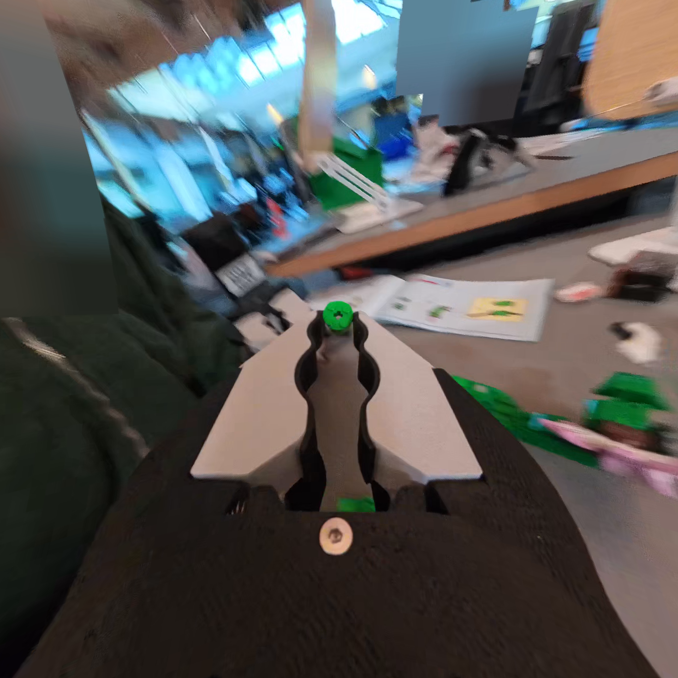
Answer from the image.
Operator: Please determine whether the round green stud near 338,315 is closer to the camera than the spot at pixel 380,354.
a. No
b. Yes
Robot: a
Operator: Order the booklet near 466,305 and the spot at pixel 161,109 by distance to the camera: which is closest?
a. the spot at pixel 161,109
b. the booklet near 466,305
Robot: b
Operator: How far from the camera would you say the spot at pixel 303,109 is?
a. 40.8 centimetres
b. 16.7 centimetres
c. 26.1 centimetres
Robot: a
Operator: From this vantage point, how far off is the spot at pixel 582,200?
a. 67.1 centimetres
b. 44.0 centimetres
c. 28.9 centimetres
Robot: b
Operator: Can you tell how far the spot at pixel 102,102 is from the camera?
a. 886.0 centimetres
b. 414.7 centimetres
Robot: b
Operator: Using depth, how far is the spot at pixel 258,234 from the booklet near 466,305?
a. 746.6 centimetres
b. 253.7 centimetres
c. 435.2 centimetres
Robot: c
